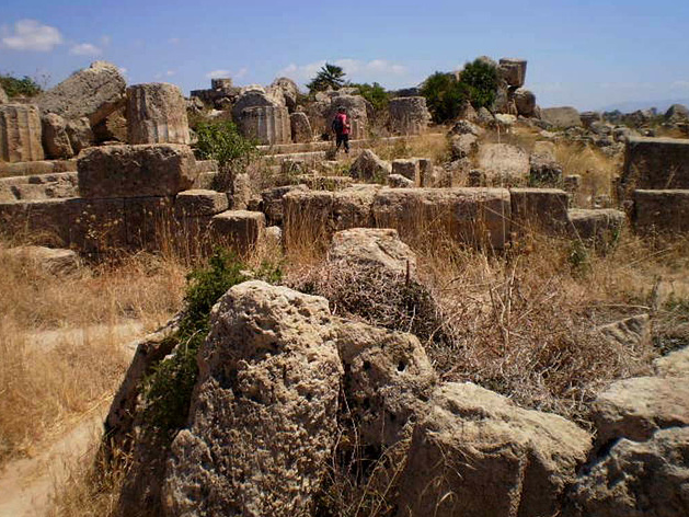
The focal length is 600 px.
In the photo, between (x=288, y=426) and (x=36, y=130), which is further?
(x=36, y=130)

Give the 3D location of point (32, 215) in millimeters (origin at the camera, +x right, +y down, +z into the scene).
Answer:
(-3882, -538, 7414)

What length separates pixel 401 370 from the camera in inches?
104

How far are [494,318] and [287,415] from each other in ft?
4.98

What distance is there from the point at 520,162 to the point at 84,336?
31.1 ft

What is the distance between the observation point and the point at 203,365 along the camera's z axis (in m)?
2.55

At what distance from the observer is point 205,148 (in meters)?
11.2

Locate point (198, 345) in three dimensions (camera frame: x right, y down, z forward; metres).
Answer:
(-0.71, 0.43, 2.92)

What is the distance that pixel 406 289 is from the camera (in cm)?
328

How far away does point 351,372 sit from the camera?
106 inches

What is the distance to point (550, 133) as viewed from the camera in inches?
911

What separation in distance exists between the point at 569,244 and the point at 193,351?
4.31 metres

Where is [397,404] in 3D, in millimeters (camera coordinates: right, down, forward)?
(226, 629, 2572)

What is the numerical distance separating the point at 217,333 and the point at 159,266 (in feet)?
15.0

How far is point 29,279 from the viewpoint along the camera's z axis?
20.7 ft

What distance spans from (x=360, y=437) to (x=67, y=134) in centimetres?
1209

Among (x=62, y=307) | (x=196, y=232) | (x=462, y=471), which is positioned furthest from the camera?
(x=196, y=232)

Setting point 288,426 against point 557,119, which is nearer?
point 288,426

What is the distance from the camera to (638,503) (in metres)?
1.96

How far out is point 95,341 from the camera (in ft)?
15.8

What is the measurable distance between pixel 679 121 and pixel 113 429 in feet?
105

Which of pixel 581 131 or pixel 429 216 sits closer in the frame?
pixel 429 216

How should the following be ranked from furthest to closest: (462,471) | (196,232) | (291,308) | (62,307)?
(196,232) > (62,307) > (291,308) > (462,471)
